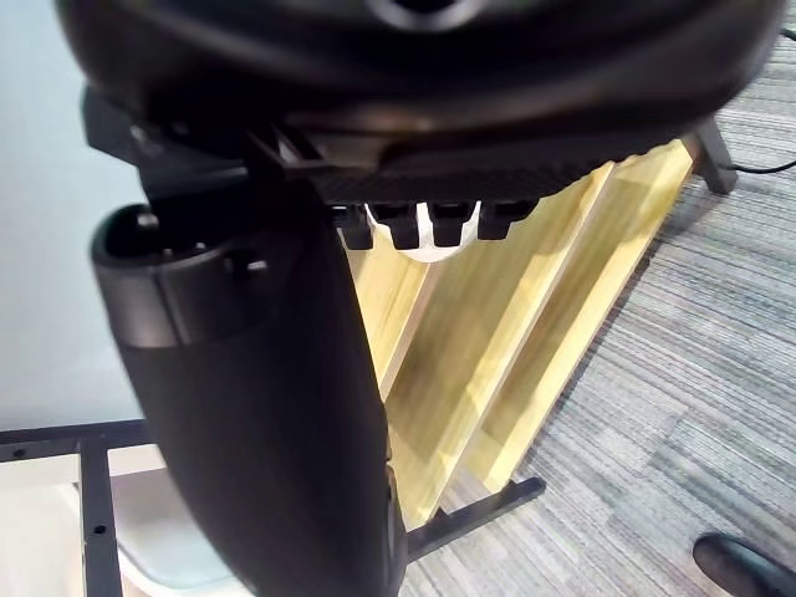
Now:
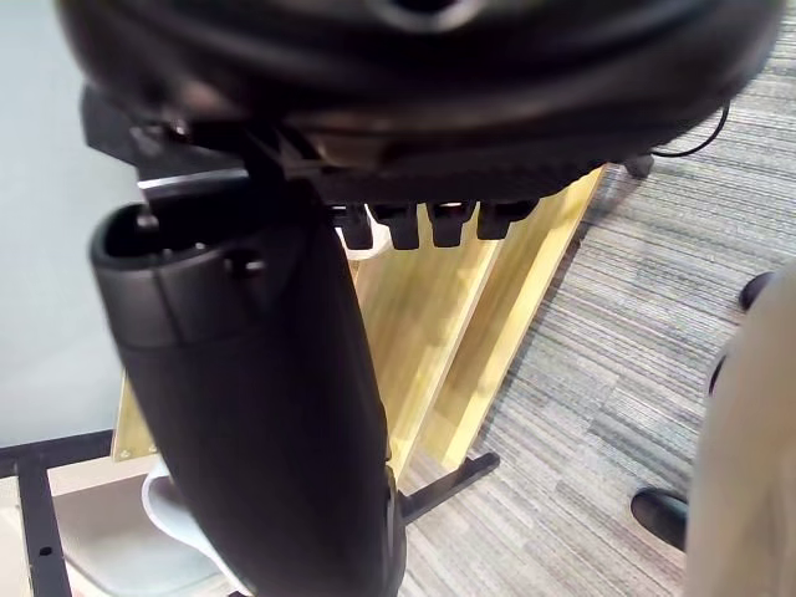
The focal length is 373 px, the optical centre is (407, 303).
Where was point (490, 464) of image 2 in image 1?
[534, 490]
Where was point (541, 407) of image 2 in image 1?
[596, 433]
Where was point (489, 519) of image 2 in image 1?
[530, 547]
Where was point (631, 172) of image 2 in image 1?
[711, 188]
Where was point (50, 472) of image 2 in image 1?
[110, 452]
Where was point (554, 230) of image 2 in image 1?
[623, 246]
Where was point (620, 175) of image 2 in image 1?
[698, 191]
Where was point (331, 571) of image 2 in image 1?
on the gripper
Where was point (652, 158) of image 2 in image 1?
[736, 174]
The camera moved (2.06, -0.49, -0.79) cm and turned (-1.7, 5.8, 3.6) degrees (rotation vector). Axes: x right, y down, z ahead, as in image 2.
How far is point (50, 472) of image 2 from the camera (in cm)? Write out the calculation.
In image 1: (110, 452)
Lens distortion: too large to triangulate
Estimated depth ≈ 36.1 cm
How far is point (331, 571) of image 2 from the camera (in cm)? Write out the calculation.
In image 1: it moves with the camera, so can't triangulate
Estimated depth ≈ 6.4 cm
